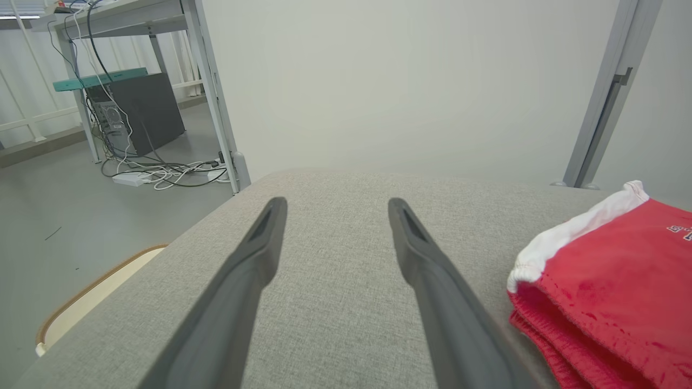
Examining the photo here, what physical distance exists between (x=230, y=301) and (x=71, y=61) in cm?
209.9

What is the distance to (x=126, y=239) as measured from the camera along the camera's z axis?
1.031 meters

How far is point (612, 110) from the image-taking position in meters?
0.556

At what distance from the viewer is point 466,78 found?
2.018ft

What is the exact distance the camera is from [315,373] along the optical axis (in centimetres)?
18.0

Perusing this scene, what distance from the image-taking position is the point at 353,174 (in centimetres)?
47.4

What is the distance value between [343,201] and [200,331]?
0.325 m

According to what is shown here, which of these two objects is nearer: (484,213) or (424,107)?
(484,213)

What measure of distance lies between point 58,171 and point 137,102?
826 mm

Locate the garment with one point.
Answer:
[610, 292]

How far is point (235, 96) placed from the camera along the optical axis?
33.81 inches

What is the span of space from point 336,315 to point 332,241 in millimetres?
93

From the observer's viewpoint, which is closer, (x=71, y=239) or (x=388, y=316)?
(x=388, y=316)

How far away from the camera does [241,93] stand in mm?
847

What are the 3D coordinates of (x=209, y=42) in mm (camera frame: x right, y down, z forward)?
(-422, -429, 798)

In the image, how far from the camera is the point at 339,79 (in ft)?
2.350

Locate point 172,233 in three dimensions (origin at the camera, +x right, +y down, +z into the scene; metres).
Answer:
(-0.690, 0.193, 1.029)

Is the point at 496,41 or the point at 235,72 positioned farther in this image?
the point at 235,72
